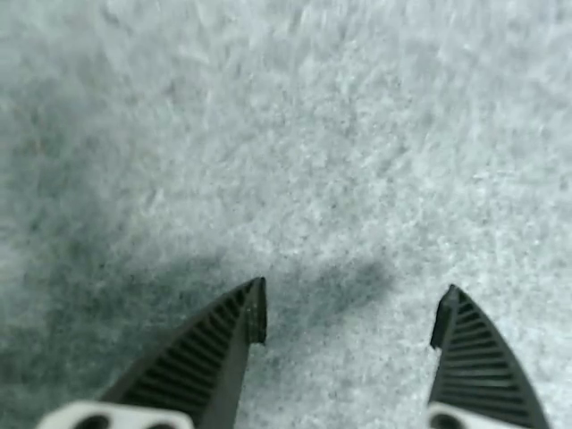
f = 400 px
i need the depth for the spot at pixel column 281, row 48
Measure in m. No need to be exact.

0.16

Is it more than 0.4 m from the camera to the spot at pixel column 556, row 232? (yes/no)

No

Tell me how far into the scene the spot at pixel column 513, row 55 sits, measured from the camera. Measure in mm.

160

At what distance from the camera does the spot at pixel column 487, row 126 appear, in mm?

153

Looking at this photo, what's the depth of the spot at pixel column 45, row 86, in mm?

151

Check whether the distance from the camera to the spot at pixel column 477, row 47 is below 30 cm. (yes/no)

Yes

